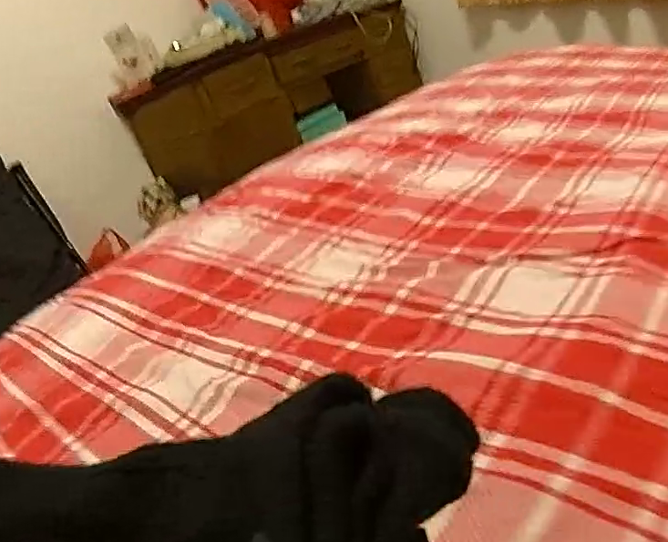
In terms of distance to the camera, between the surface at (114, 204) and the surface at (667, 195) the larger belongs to the surface at (114, 204).
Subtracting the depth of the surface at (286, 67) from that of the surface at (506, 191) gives -152.7 cm.
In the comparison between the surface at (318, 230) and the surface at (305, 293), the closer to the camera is the surface at (305, 293).
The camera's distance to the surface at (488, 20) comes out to 219.5 cm.
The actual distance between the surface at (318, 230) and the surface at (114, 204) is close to 188.1 cm.
